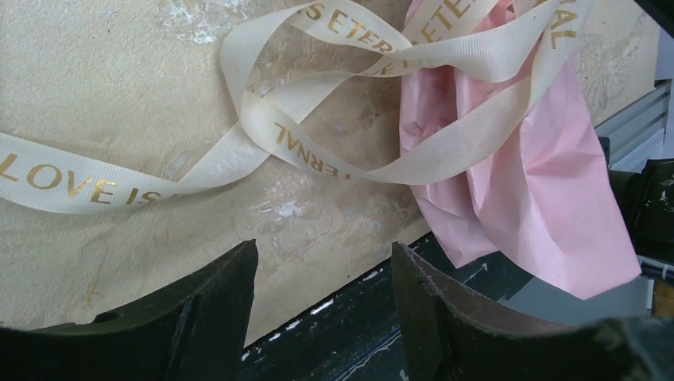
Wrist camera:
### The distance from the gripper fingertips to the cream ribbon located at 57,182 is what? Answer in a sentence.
The gap from the gripper tips to the cream ribbon located at 57,182 is around 0.120 m.

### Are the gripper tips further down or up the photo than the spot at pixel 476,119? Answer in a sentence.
The gripper tips are further down in the photo.

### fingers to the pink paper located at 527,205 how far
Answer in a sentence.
The separation between the fingertips and the pink paper located at 527,205 measures 0.098 m.

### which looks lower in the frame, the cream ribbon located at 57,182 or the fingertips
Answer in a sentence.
In the frame, the fingertips appear lower than the cream ribbon located at 57,182.

